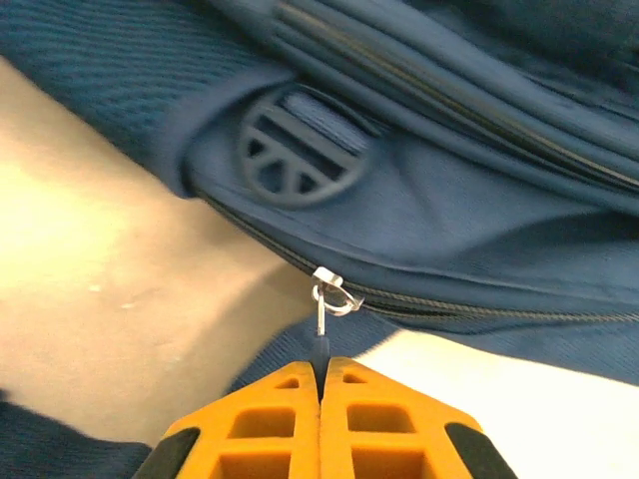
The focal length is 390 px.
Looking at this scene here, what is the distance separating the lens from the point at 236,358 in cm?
13.8

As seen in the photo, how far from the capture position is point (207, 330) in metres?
0.138

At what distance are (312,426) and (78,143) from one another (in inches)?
5.27

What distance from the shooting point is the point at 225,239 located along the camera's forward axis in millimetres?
151

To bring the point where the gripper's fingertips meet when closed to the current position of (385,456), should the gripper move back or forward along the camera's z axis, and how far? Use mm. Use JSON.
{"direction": "back", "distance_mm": 35}

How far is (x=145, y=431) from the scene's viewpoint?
12.2 centimetres

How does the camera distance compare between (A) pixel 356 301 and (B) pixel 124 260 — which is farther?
(B) pixel 124 260

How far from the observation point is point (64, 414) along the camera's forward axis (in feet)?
0.379

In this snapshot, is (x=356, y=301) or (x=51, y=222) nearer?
(x=356, y=301)

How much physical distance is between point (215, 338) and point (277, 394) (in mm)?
70

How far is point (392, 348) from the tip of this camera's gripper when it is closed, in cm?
7.6

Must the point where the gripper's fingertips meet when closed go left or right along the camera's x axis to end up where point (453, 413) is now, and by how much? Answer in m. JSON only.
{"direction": "right", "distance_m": 0.023}

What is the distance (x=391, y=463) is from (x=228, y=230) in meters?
0.110

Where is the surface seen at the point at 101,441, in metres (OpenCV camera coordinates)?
(-0.065, 0.062, 0.116)

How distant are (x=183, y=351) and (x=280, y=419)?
0.237 feet

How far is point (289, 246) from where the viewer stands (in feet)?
0.329

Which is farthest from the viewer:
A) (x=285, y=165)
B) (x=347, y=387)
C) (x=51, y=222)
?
(x=51, y=222)

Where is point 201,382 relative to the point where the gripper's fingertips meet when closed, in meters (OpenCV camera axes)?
(-0.040, 0.015, 0.038)

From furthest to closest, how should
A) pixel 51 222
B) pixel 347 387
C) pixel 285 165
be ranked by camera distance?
pixel 51 222, pixel 285 165, pixel 347 387

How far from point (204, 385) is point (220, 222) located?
0.197 ft

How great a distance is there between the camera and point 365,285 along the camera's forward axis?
0.101 m

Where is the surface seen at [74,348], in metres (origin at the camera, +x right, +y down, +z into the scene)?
(-0.076, 0.035, 0.122)

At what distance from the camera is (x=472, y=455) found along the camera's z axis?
0.055 metres

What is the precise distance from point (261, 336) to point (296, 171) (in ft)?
0.236

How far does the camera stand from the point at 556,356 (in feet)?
0.552

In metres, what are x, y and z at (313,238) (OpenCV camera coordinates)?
(-0.001, 0.000, 0.099)

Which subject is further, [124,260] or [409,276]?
[124,260]
